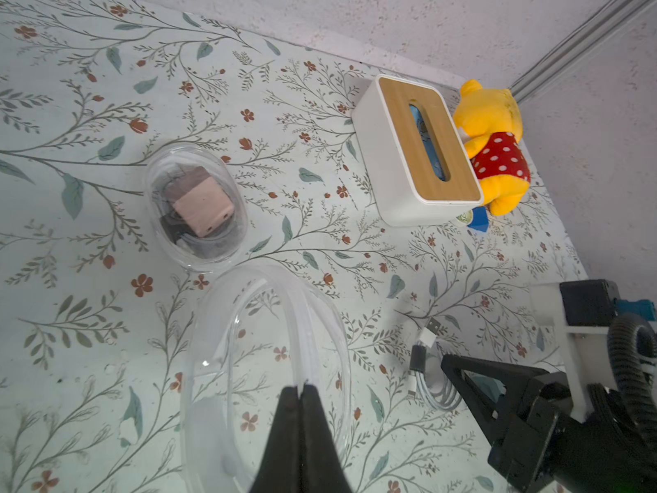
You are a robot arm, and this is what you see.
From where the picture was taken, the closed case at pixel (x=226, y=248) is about 0.247 m away.
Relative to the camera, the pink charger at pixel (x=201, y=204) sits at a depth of 0.231 m.
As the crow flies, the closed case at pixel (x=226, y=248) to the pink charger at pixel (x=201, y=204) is 0.042 m.
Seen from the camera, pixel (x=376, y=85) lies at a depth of 0.358 m.
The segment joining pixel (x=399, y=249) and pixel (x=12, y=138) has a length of 0.377 m.
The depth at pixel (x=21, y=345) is 0.167 m.
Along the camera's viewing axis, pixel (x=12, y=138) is 0.200 m out.
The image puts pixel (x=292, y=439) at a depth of 0.071 m.
